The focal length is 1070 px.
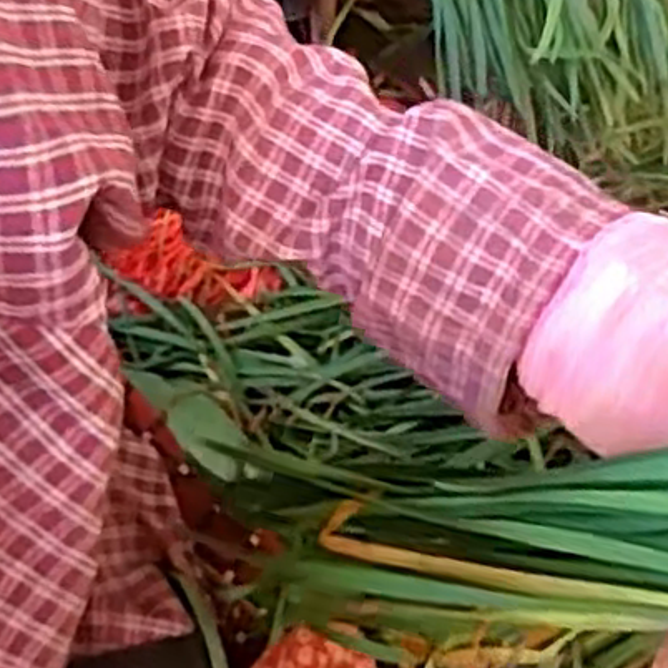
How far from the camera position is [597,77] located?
66.8 centimetres

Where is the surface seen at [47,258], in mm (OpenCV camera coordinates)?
(-68, -19, 258)

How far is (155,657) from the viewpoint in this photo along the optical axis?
464mm

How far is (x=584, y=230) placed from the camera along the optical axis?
0.321 metres

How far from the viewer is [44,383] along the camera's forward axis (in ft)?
0.971

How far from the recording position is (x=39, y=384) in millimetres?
297

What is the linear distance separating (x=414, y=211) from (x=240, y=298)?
0.474 metres

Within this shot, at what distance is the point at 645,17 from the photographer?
0.685 meters

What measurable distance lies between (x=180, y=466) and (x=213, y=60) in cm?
26.5

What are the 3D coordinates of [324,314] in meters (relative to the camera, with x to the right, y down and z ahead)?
(-0.006, -0.016, 0.787)

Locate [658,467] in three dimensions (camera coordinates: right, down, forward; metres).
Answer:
(0.096, 0.038, 0.319)

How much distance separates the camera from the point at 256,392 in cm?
76.7

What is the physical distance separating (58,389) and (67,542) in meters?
0.062

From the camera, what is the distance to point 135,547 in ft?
1.607

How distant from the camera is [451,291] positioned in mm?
341

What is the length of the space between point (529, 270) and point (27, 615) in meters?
0.184
